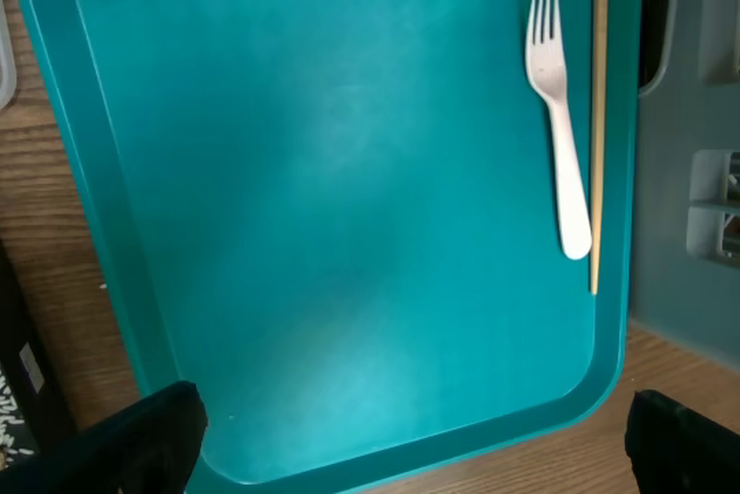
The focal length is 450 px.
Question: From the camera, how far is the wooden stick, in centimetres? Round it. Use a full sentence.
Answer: The camera is separated from the wooden stick by 28 centimeters.

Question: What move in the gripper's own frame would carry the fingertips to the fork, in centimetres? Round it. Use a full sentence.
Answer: Relative to the jaws and in their own frame, the fork is 7 centimeters right, 6 centimeters up and 21 centimeters forward.

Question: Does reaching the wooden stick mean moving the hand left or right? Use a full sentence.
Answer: From the hand's current position, the wooden stick is to the right.

